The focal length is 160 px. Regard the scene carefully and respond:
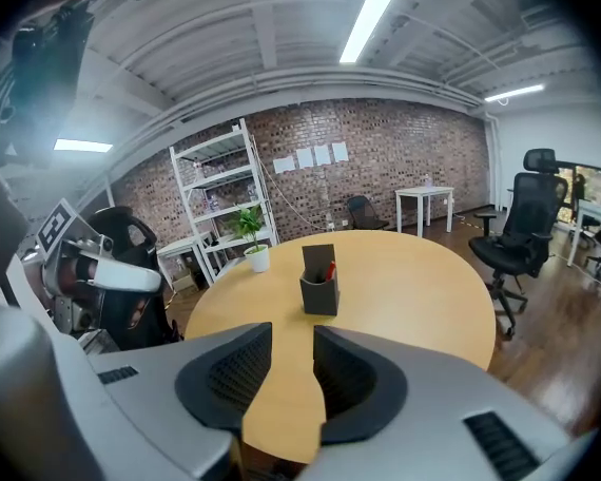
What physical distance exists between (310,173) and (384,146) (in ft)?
4.371

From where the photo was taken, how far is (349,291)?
0.430 meters

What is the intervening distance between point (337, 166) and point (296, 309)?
2355 mm

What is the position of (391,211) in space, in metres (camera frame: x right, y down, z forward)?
(1.584, -0.514, 2.554)

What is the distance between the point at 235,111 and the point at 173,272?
9.779 ft

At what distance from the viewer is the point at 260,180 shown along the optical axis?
220.1 centimetres

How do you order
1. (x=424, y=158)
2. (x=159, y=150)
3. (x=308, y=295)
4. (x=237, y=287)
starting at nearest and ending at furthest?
(x=308, y=295) < (x=237, y=287) < (x=159, y=150) < (x=424, y=158)

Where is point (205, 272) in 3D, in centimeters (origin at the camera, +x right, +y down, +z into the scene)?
(-135.1, 44.8, 201.2)

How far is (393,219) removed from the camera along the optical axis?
8.526 ft

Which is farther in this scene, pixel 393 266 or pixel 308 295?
pixel 393 266

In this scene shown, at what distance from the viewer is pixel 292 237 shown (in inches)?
99.12

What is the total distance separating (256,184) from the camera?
1698mm

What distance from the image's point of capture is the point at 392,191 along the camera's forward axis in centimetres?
245.7

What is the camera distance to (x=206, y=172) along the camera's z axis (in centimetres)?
212.2

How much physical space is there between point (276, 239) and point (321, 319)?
208.5 centimetres

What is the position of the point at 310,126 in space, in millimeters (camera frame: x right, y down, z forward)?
(158, -1688, 2078)

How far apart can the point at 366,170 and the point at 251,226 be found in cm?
237.2

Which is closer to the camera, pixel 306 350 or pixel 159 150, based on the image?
pixel 306 350

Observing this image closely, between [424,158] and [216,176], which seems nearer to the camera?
[216,176]

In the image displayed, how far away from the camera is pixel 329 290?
1.133 feet

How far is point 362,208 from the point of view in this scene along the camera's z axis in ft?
8.045

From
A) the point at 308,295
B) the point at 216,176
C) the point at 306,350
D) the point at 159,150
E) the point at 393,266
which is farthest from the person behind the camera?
the point at 159,150

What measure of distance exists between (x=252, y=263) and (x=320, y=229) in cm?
196.3
